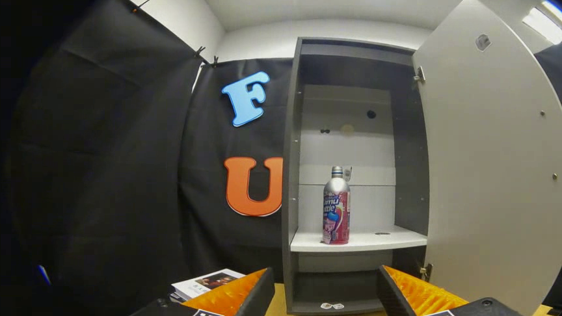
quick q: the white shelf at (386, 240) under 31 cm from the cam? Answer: no
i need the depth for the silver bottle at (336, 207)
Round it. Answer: 41 cm
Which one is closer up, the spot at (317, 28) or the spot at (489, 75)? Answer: the spot at (489, 75)
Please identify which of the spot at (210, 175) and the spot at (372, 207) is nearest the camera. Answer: the spot at (372, 207)
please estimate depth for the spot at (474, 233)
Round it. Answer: 21 cm
